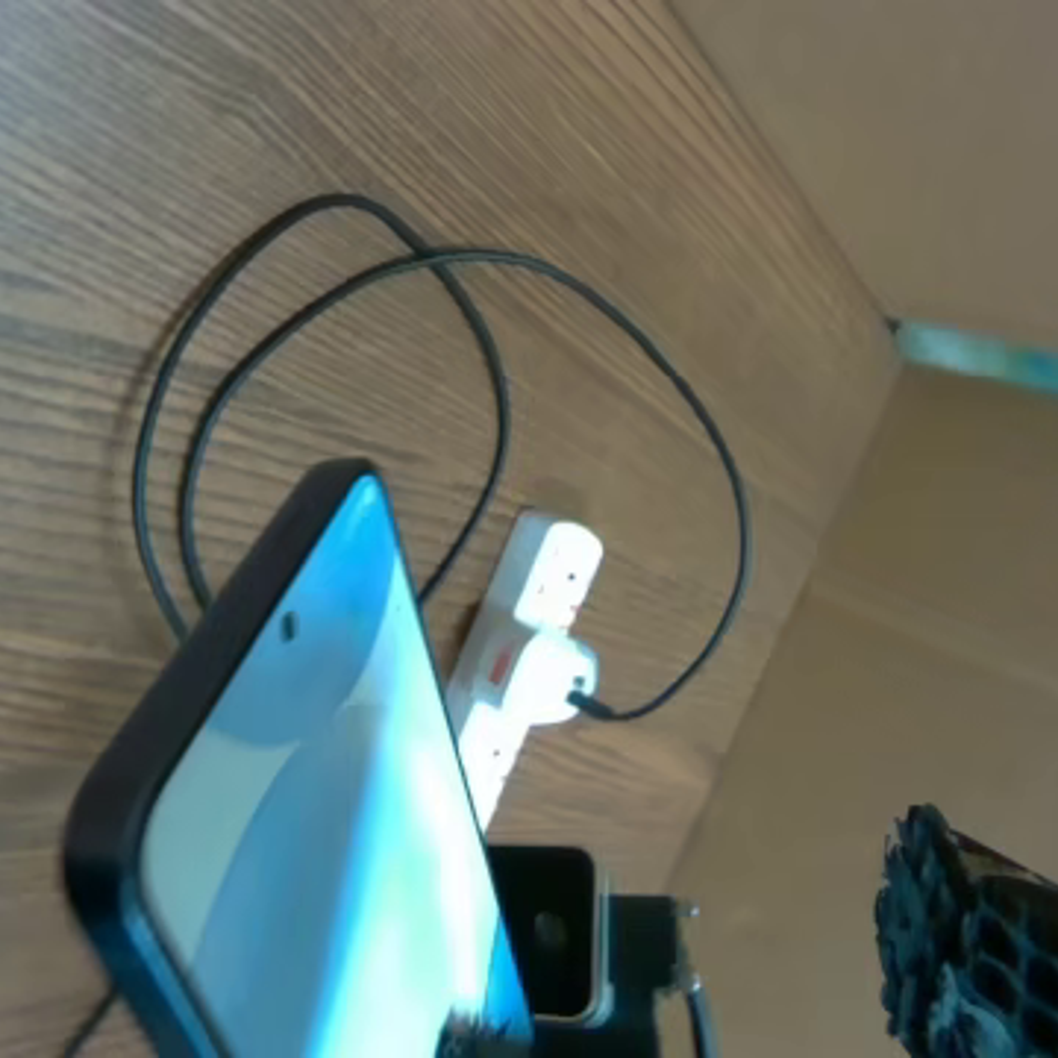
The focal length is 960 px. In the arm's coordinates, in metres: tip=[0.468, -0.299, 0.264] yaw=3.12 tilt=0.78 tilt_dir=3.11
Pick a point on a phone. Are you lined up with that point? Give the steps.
Phone: pixel (274, 850)
Going straight down, the gripper lands at: (313, 773)
Gap right in the image ≈ -0.009 m
Gap up in the image ≈ -0.002 m
Image right, in the arm's axes = (cos(yaw), sin(yaw)) = (cos(3.12), sin(3.12)) = (-1.000, 0.022)
Image up, in the arm's axes = (-sin(yaw), cos(yaw)) = (-0.022, -1.000)
Move = gap right × image right + gap up × image up = -0.009 × (-1.000, 0.022) + (-0.002) × (-0.022, -1.000) = (0.009, 0.002) m
Target = tip + move = (0.468, -0.299) + (0.009, 0.002) = (0.477, -0.297) m
Distance to move = √(0.009² + 0.002²) = 0.009 m
Lined up (within 0.02 m)? 0.009 < 0.02, so yes
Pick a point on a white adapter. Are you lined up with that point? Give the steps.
White adapter: pixel (521, 665)
Going straight down, the gripper lands at: (313, 773)
Gap right in the image ≈ 0.261 m
Gap up in the image ≈ -0.203 m, ignoring height (the point only appears above the landing spot because of the viewpoint)
Image right, in the arm's axes = (cos(yaw), sin(yaw)) = (cos(3.12), sin(3.12)) = (-1.000, 0.022)
Image up, in the arm's axes = (-sin(yaw), cos(yaw)) = (-0.022, -1.000)
Move = gap right × image right + gap up × image up = 0.261 × (-1.000, 0.022) + (-0.203) × (-0.022, -1.000) = (-0.257, 0.209) m
Target = tip + move = (0.468, -0.299) + (-0.257, 0.209) = (0.211, -0.090) m
Distance to move = √((-0.257)² + 0.209²) = 0.331 m
Lined up (within 0.02 m)? 0.331 ≥ 0.02, so no
